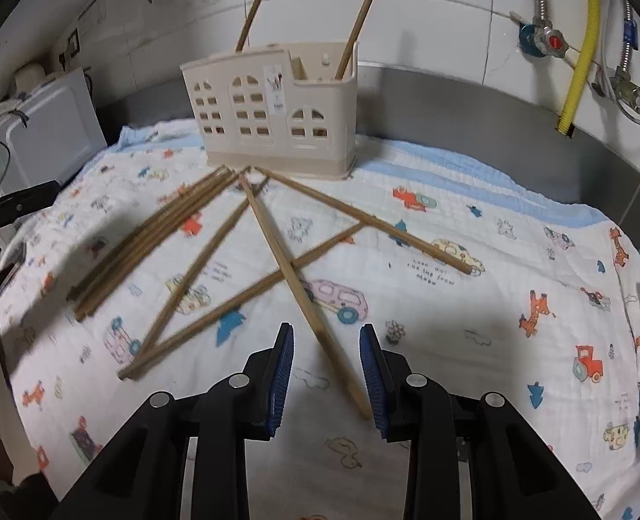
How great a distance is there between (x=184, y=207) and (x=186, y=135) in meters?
0.23

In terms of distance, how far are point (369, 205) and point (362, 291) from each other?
9.7 cm

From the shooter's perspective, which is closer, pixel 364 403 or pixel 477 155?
pixel 364 403

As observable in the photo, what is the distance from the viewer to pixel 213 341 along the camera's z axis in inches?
6.23

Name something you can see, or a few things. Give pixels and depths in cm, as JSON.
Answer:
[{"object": "holder", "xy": [273, 109], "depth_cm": 22.7}]

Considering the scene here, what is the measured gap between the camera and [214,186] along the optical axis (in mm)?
275

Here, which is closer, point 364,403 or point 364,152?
point 364,403

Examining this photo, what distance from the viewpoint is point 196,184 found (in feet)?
0.92

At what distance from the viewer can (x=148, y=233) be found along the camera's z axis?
0.23 meters

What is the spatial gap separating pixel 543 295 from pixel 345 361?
0.17m

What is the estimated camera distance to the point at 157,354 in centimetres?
14.9

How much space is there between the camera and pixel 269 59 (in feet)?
0.61

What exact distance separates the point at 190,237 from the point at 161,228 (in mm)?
43

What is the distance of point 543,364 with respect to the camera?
127 mm

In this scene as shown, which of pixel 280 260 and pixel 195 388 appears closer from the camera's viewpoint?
pixel 195 388

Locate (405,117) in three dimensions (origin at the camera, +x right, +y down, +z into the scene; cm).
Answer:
(10.7, -18.1, 29.1)

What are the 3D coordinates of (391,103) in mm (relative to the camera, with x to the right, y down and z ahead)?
(89, -197, 284)

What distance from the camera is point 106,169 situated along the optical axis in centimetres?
37.7
